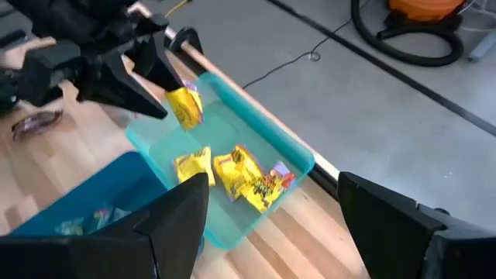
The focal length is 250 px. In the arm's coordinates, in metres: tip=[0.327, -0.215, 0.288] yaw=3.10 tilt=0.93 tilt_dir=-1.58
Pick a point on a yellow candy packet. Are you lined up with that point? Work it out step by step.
Yellow candy packet: at (184, 106)
Where the gripper would land if lowered vertically: (269, 264)
Gap right in the picture ≈ -0.096 m
Gap up in the picture ≈ 0.148 m
Picture right, in the arm's axes = (cos(yaw), sin(yaw)) = (cos(3.10), sin(3.10)) = (-0.999, 0.042)
Picture up, in the arm's axes = (-sin(yaw), cos(yaw)) = (-0.042, -0.999)
Move = gap right × picture right + gap up × picture up = -0.096 × (-0.999, 0.042) + 0.148 × (-0.042, -0.999) = (0.090, -0.152) m
Goal = tip + move = (0.327, -0.215) + (0.090, -0.152) = (0.417, -0.367) m
Length of the move = √(0.090² + (-0.152)²) = 0.177 m
Lined up (within 0.02 m)? 0.177 ≥ 0.02, so no
